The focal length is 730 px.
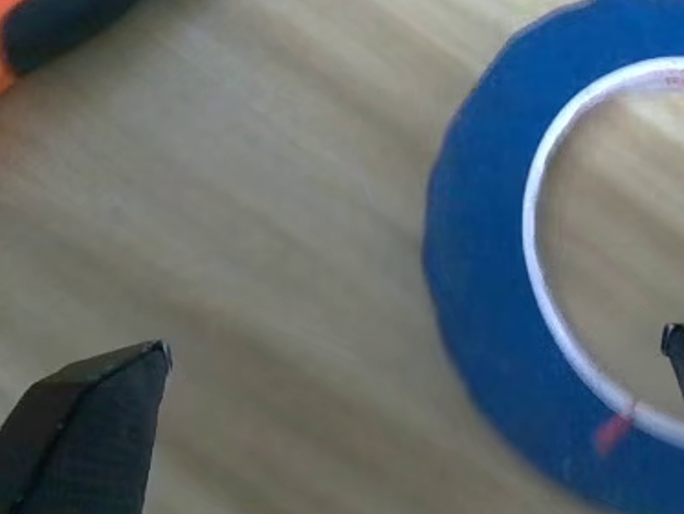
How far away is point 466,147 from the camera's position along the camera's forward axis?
0.453ft

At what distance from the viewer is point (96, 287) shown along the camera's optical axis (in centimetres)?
13.1

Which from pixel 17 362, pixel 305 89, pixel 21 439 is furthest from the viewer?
pixel 305 89

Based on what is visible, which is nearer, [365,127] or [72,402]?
[72,402]

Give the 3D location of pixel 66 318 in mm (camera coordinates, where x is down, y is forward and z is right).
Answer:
(11, 129, -49)

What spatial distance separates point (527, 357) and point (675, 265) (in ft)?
0.140

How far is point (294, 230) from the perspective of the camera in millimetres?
139

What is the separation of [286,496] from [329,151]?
6.6cm

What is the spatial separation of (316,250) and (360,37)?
0.047 meters

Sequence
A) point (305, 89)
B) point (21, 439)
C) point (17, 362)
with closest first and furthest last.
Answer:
point (21, 439) → point (17, 362) → point (305, 89)

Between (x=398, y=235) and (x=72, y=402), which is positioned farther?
(x=398, y=235)

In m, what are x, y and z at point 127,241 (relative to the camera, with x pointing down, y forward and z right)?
(-0.003, 0.134, -0.040)

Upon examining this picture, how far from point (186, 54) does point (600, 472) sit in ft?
0.366

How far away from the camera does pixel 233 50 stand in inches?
5.76

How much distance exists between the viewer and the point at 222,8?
148 millimetres

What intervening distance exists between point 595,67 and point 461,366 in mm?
66

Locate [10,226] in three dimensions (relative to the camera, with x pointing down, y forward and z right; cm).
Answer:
(-0.5, 13.2, -6.0)

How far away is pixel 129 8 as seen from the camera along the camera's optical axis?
13.8cm

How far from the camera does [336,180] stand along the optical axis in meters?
0.143

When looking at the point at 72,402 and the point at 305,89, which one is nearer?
the point at 72,402

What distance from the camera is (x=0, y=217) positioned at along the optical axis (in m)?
0.132

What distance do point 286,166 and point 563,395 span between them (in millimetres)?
68

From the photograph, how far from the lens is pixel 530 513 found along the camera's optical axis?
0.429 feet
